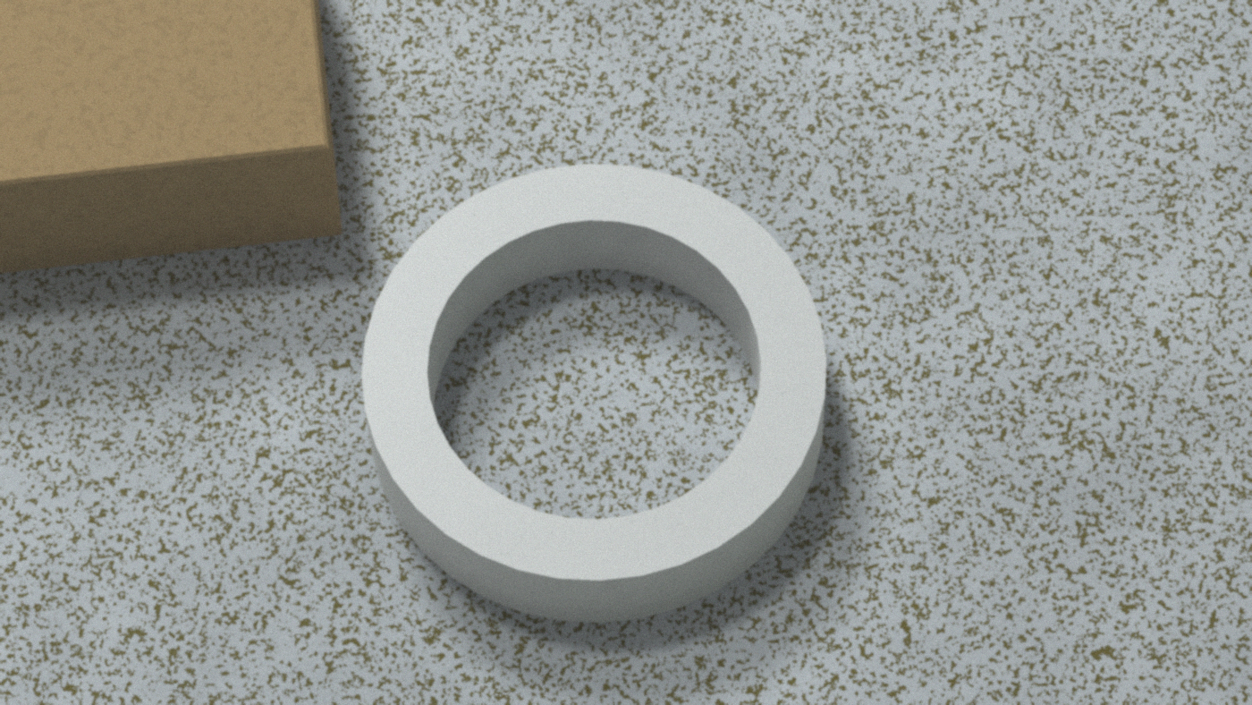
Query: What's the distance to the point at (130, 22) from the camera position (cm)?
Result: about 98.2 cm
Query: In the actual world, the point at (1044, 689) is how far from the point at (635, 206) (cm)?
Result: about 14.6 cm
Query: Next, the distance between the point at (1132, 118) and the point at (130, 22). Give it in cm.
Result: about 24.0 cm
